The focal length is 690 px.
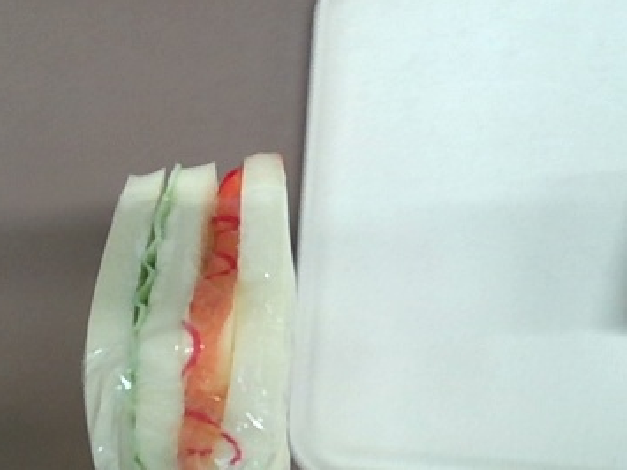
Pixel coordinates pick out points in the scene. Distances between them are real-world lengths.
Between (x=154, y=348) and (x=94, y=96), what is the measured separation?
0.239 m

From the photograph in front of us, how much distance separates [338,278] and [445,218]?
0.061 meters

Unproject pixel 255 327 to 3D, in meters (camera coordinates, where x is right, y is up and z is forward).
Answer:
(-0.013, -0.020, 0.146)

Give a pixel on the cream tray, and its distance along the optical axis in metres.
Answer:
(475, 174), 0.344 metres

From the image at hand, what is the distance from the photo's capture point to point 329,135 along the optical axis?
1.122ft

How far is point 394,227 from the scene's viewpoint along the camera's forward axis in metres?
0.347

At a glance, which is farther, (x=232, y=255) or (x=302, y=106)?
(x=302, y=106)

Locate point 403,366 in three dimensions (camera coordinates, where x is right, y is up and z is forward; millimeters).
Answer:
(46, -68, 356)

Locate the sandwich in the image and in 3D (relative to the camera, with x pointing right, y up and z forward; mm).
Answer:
(191, 348), at (-25, -24, 140)

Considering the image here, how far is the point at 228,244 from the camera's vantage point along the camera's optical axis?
154 mm

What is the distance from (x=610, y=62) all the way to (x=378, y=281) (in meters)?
0.152

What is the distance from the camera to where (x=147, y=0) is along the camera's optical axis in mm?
338

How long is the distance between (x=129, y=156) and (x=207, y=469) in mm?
243

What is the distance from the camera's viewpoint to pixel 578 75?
33.7 cm

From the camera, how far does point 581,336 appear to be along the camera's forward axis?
35.2 cm

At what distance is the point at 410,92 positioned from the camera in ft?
1.115

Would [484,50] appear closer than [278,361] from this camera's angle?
No

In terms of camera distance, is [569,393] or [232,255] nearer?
[232,255]

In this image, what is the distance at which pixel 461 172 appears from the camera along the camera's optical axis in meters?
0.344
